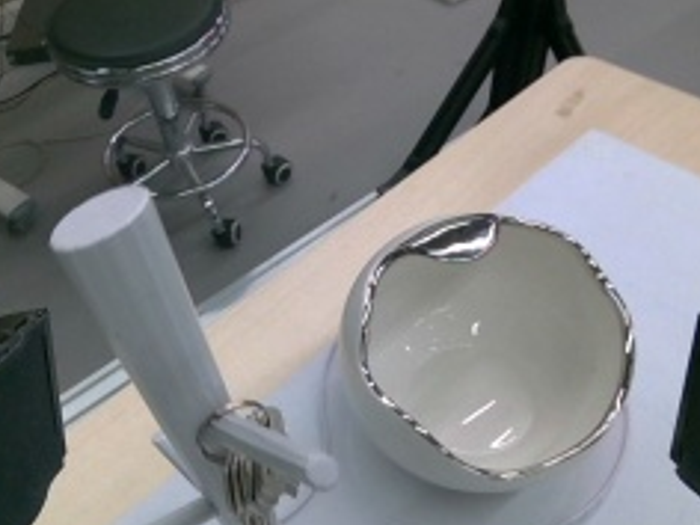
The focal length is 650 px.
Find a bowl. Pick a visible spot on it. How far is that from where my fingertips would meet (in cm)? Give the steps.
Where the fingertips would meet: pixel (357, 345), depth ≈ 11.4 cm
Bowl: pixel (487, 333), depth ≈ 35.1 cm
Forward = object depth - fingertip depth = 35.1 - 11.4 = 23.7 cm
Right of the fingertips ≈ 9.1 cm
Down from the fingertips ≈ 0.9 cm
Total distance = √(forward² + right² + down²) = √(23.7² + 9.1² + 0.9²) = 25.4 cm
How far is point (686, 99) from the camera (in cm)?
55.0
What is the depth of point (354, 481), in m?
0.335
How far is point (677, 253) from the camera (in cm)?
42.5
